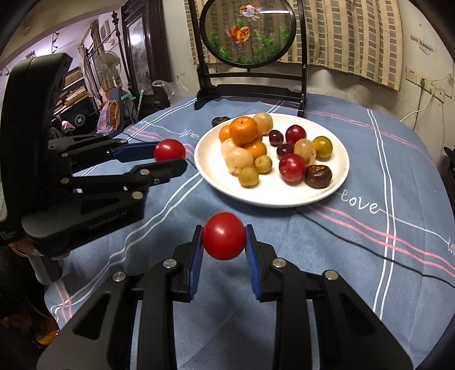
If a text caption were centered exactly between the golden round fruit at (248, 176) and the dark brown fruit at (318, 176), on which side of the caption would the golden round fruit at (248, 176) be: left or right?
A) right
B) left
B

If the arm picks up the dark brown fruit at (318, 176) and sets it down on the golden round fruit at (248, 176), is its sideways motion in the image rightward?
A) no
B) yes
A

